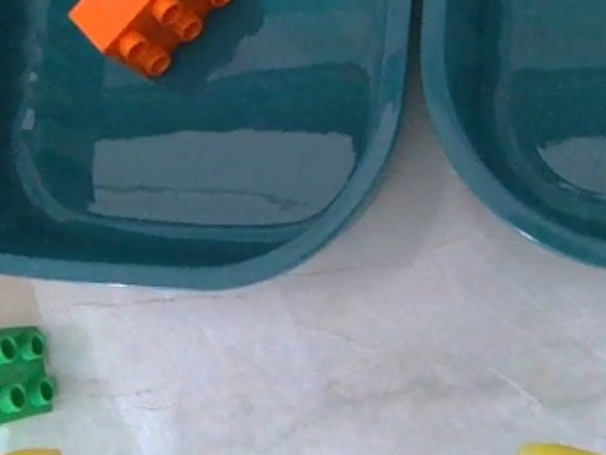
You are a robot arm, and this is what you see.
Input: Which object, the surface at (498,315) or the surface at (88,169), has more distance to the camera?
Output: The surface at (88,169)
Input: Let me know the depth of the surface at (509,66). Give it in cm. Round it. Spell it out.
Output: Twenty-three centimetres
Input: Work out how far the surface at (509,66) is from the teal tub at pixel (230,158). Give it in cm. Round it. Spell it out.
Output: Nine centimetres
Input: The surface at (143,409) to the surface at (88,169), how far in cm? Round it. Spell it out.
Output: Nine centimetres
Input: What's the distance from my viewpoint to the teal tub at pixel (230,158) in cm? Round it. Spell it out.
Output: Twenty-five centimetres
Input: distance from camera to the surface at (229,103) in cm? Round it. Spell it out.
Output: Twenty-five centimetres
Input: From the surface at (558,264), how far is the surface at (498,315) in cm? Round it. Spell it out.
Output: Two centimetres
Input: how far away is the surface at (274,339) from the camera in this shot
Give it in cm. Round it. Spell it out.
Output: Twenty-four centimetres
